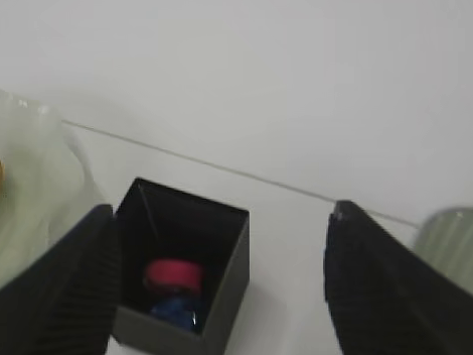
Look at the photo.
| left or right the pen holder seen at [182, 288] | Left. |
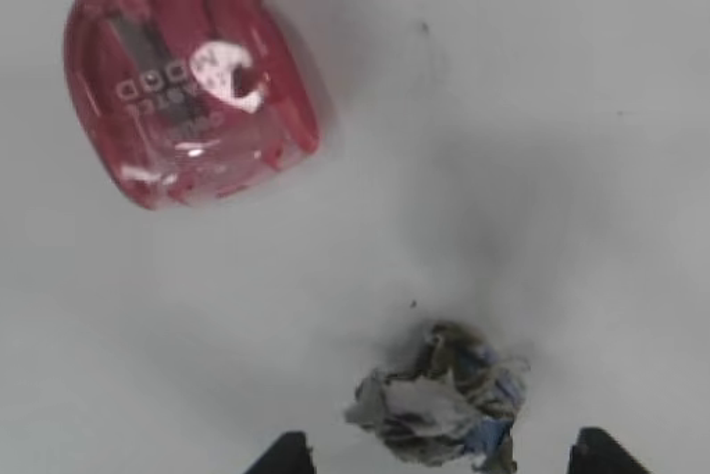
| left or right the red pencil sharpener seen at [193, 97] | Left. |
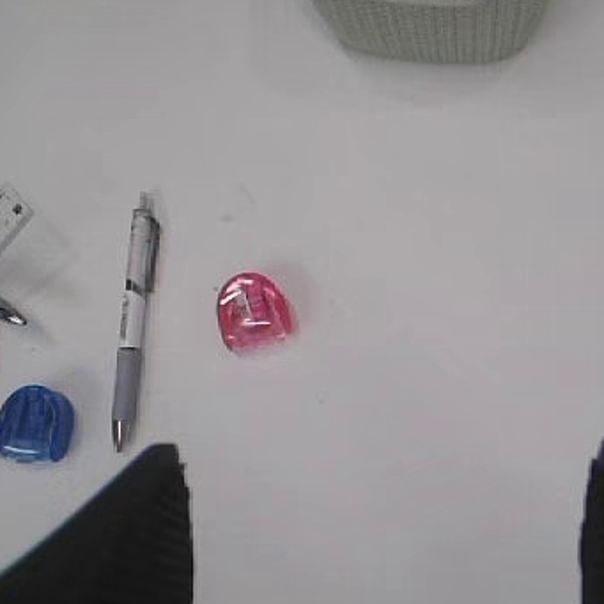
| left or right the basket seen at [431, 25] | Right. |
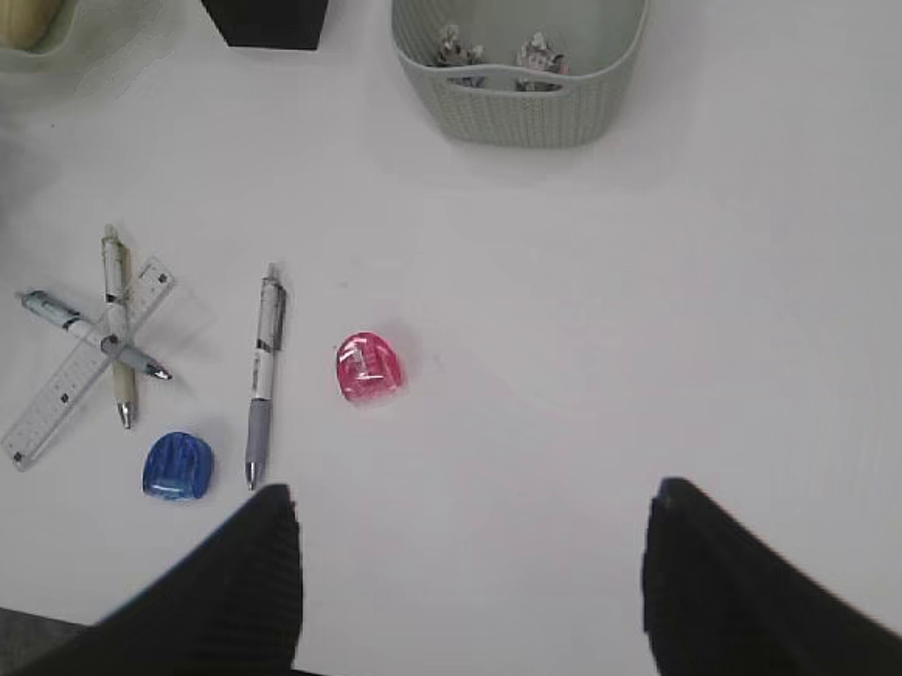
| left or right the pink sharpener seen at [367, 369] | Left. |
